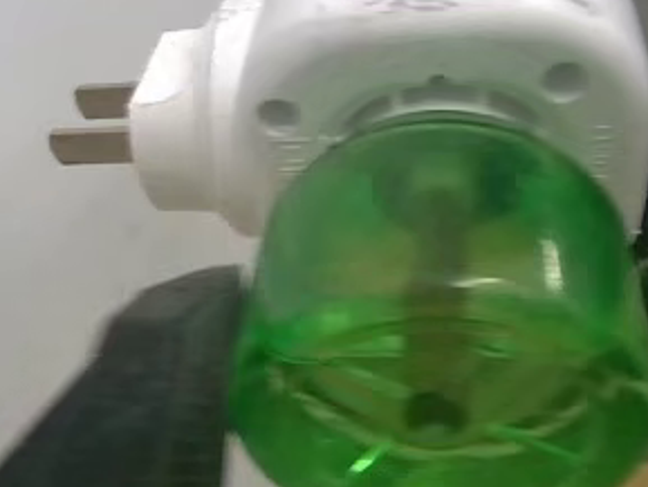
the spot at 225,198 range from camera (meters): 0.114
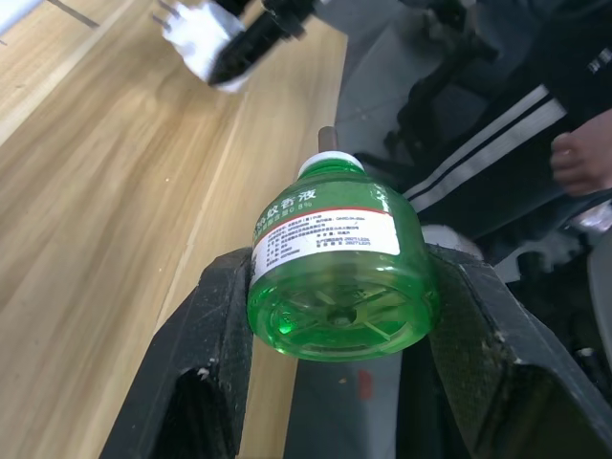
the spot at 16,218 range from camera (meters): 0.258
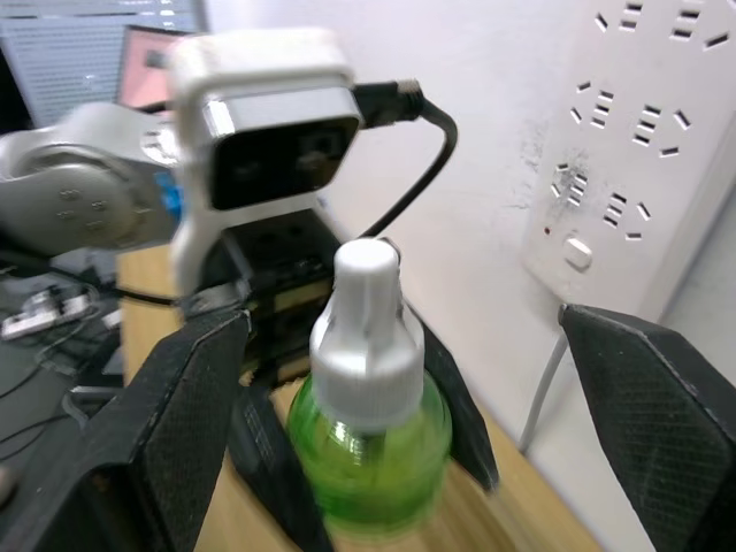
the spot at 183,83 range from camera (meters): 0.105
